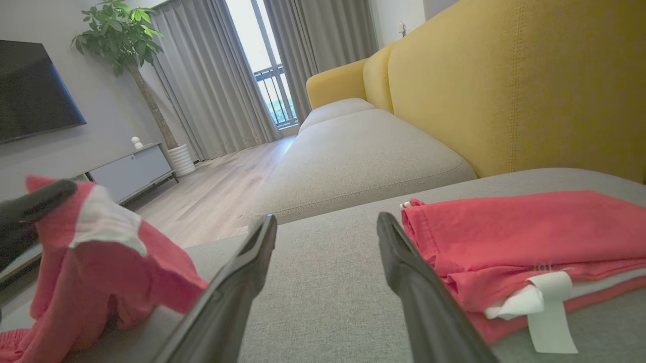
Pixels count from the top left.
What is the distance between the spot at (353, 228) and the spot at (148, 154), measured point to point (metres)?
My estimate is 2.934 m.
Quick check: how far is the spot at (288, 232) from the spot at (415, 301) (metres)?
It comes to 0.332 m.
how far between the spot at (443, 42) and the spot at (146, 121)
Give it in metres.
Approximately 3.559 m.
Give me the depth of the spot at (353, 228). Give it in metres.
I'd estimate 0.345 m.
How far back from the lens is the spot at (443, 42) (metres)?
It's about 0.630 m away.
camera to the spot at (415, 301) longer than camera to the spot at (146, 121)? Reply YES or NO.
NO
